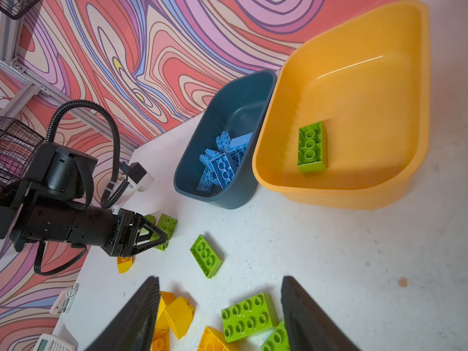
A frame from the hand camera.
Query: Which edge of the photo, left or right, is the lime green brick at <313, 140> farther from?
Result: left
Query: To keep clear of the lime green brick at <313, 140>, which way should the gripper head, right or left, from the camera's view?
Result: left
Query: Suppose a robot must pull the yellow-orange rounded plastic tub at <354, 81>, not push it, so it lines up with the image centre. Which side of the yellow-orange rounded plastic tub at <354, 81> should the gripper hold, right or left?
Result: left
